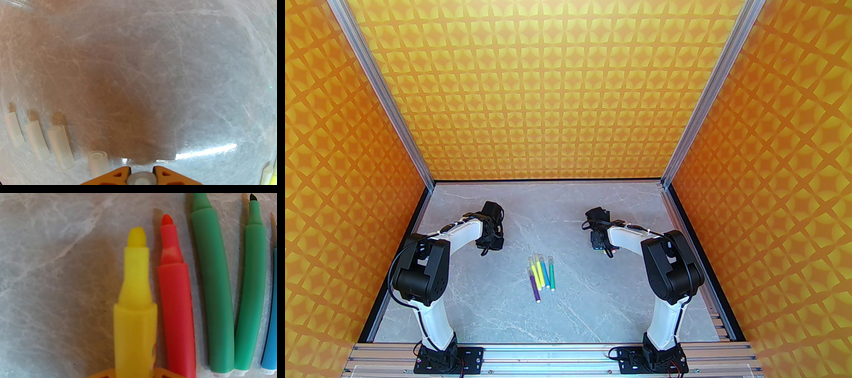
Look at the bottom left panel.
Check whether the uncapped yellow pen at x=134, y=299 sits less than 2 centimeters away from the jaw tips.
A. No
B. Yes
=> A
